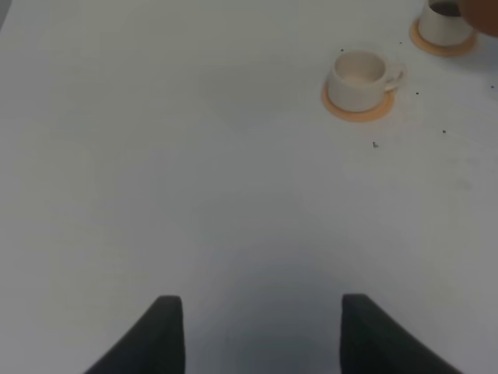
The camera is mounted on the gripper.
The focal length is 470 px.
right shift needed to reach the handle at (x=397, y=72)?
yes
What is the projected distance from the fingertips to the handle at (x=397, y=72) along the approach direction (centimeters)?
27.5 cm
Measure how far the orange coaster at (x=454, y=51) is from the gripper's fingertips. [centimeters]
35.7 cm
